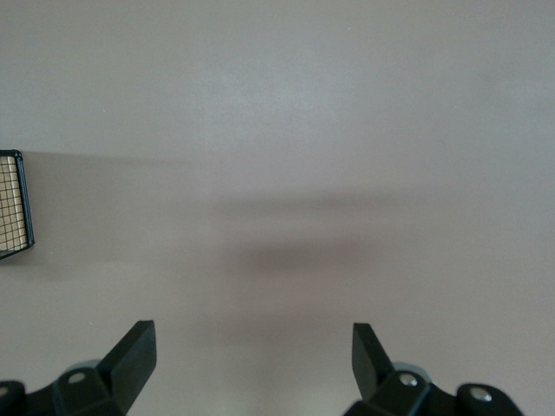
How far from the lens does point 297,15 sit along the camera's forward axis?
1.599 ft

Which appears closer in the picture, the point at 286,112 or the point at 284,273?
the point at 286,112

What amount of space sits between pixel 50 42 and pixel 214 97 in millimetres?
255

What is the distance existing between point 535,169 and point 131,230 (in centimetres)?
65.6

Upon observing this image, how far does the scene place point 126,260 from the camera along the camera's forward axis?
0.56 m

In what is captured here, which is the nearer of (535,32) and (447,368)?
(535,32)

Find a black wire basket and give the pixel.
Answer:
[18,204]

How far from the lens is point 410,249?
55.1 cm

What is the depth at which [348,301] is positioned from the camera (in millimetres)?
568

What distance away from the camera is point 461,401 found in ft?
0.31

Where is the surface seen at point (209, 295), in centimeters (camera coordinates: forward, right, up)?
(56.8, -11.9, -14.7)

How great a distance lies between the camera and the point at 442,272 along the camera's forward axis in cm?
55.8

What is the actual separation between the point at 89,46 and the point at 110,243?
30.6 cm

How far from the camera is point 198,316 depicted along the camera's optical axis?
0.57 meters

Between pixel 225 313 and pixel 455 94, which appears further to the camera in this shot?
pixel 225 313

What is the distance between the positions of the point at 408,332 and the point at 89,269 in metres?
0.55

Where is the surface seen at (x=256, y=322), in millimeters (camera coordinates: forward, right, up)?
(576, -40, -195)

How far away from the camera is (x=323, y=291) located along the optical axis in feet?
1.85
